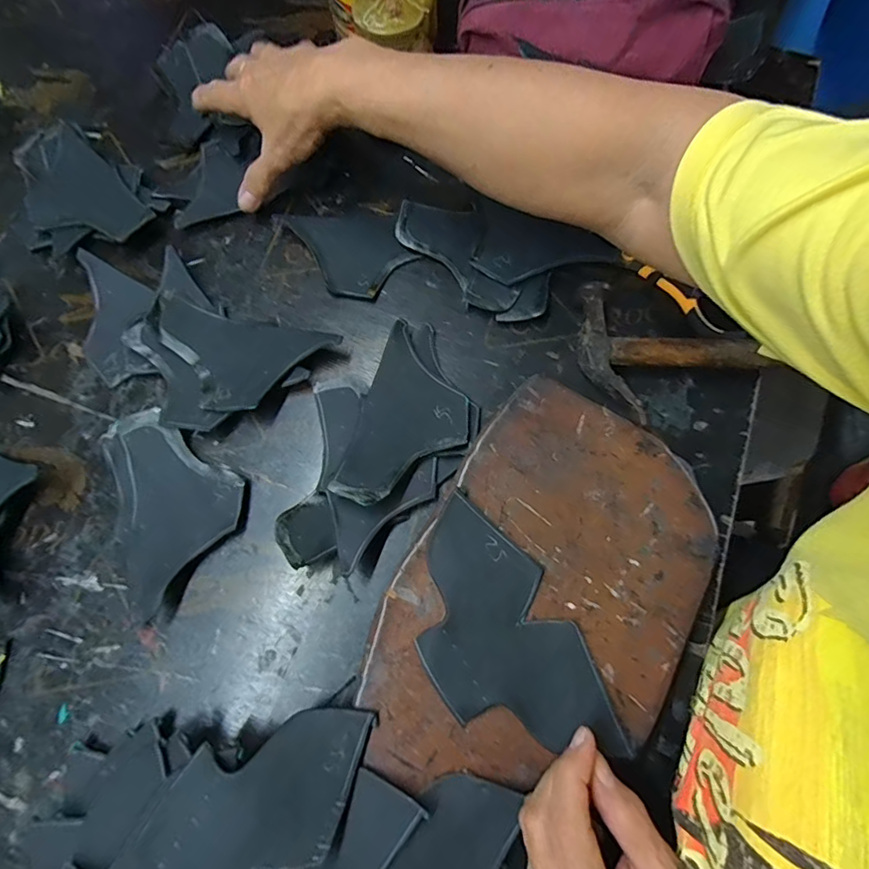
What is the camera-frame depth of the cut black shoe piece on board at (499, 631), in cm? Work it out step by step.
Edge pixels: (457, 492), (614, 755)
Real span parallel to the image plane ~ 18.8 cm
Span in pixels = sqrt((614 - 457)**2 + (755 - 492)**2) = 306 px
Focal length ~ 490 px
Depth = focal length * real span / span in pixels = 490 * 18.8 / 306 = 30.1 cm
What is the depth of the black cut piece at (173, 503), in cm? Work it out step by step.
Edge pixels: (152, 409), (152, 619)
Real span parallel to the image plane ~ 14.9 cm
Span in pixels = 619 - 409 = 210 px
Depth = focal length * real span / span in pixels = 490 * 14.9 / 210 = 34.8 cm
